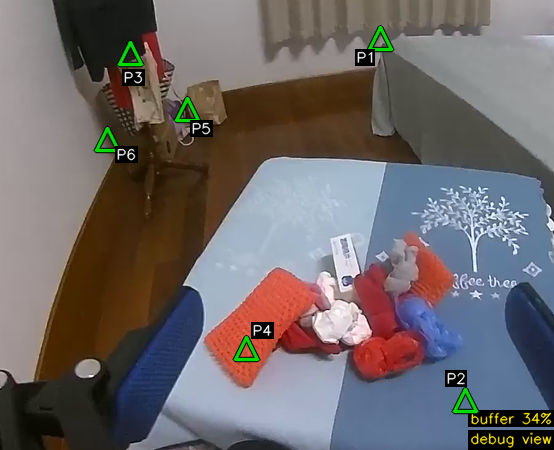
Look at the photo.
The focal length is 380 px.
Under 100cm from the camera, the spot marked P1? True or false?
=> False.
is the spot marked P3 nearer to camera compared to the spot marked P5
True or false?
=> True.
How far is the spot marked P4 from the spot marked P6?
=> 168cm.
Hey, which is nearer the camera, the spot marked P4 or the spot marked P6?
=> The spot marked P4.
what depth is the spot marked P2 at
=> 37cm.
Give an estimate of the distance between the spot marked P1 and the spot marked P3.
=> 168cm.
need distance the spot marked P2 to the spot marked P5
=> 233cm.
